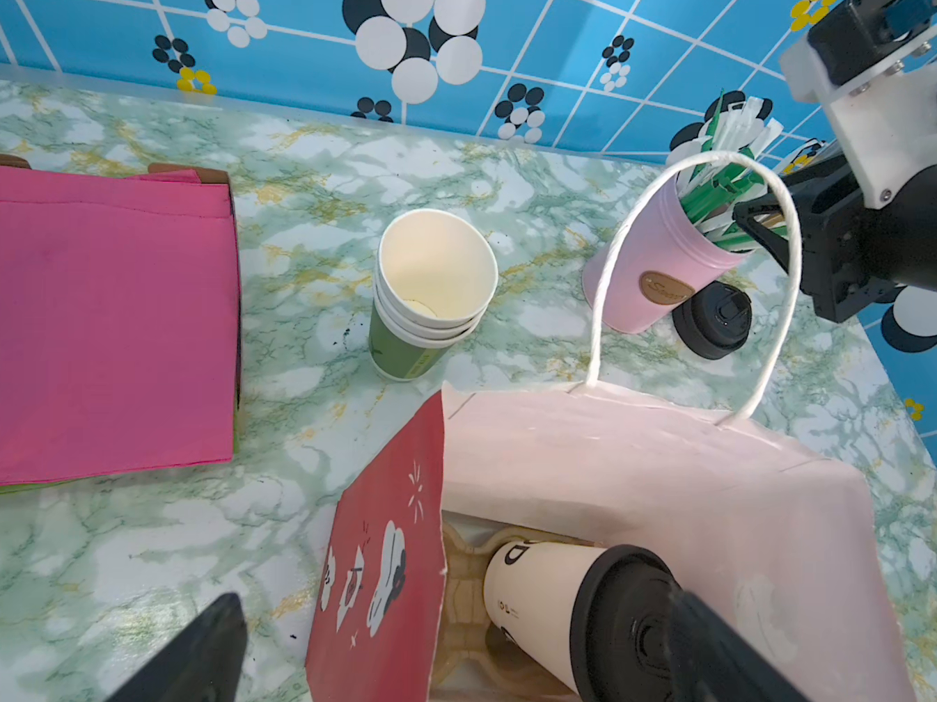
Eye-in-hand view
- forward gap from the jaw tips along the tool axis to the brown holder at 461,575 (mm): 187
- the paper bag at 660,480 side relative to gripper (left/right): right
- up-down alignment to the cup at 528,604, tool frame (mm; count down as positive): +180
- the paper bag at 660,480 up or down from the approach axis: down
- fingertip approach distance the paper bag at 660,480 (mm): 149
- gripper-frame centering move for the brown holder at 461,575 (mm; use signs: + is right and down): [+12, +218]
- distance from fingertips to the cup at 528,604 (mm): 231
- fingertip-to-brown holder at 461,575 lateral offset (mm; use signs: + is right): +12
